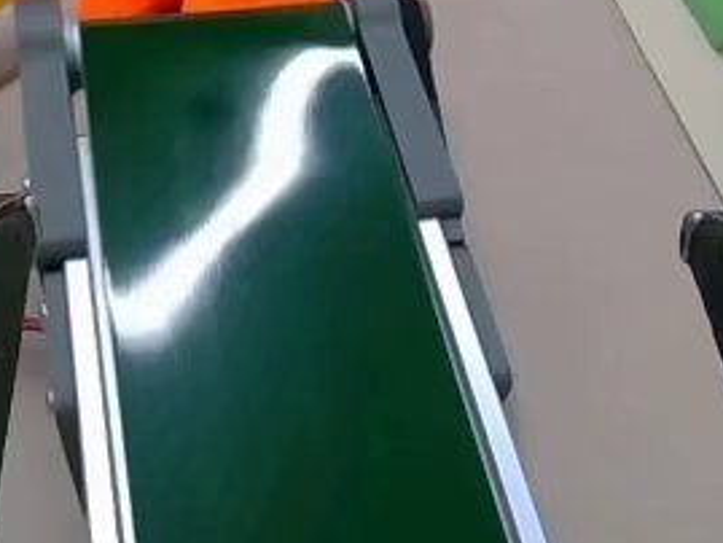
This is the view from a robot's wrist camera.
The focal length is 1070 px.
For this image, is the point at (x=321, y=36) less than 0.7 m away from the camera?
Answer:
Yep
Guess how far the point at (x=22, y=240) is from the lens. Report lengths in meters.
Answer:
About 0.09 m from the camera.
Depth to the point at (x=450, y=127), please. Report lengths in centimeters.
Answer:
38 cm, roughly.
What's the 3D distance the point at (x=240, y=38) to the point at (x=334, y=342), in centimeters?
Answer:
About 11 cm.
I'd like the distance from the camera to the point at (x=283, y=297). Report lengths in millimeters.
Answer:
269 mm, roughly.
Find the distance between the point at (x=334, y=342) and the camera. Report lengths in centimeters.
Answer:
Maybe 26 cm.
